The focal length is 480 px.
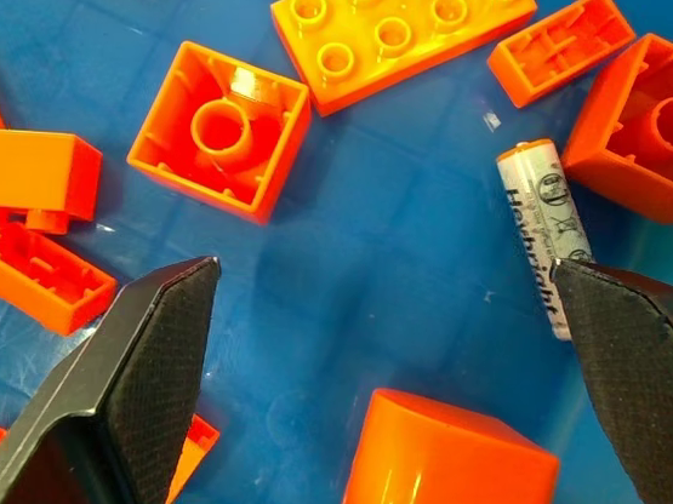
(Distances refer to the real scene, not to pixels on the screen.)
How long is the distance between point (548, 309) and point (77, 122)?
0.141 metres

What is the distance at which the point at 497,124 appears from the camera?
0.137m

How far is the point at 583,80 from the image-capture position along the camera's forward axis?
0.138m

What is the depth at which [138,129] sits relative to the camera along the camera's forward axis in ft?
0.437

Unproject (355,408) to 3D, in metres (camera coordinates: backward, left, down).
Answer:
(-0.127, -0.005, 0.041)

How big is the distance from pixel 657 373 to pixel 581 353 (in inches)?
0.87

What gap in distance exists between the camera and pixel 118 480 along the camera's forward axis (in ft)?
0.201

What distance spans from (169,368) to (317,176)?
0.242ft

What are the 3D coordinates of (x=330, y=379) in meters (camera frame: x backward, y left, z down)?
(-0.128, 0.002, 0.034)

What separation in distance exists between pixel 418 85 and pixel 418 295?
0.060 metres

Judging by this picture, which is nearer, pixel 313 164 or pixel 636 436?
pixel 636 436

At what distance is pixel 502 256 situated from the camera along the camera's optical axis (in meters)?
0.133

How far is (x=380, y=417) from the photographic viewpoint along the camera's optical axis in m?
0.105

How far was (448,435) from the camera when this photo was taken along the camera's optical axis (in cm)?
9.4

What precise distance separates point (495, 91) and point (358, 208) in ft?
0.173

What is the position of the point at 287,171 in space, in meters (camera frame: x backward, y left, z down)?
(-0.129, 0.013, -0.022)

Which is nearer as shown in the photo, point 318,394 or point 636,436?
point 636,436

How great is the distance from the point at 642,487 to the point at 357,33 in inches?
4.60

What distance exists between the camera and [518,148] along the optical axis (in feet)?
0.405

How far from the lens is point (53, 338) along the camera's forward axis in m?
0.125
